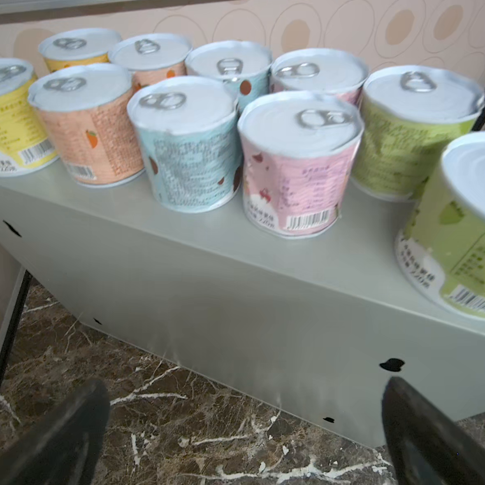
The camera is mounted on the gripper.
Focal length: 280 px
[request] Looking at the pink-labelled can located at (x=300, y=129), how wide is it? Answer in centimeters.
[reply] 6.5
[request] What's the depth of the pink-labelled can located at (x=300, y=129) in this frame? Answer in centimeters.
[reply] 16.3
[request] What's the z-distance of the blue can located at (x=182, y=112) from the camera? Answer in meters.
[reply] 0.179
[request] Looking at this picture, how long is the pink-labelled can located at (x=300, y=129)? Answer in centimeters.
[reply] 9.4
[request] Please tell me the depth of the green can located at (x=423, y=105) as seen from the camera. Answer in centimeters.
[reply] 17.5
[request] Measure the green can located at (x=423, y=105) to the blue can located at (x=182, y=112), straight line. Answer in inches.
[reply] 6.1
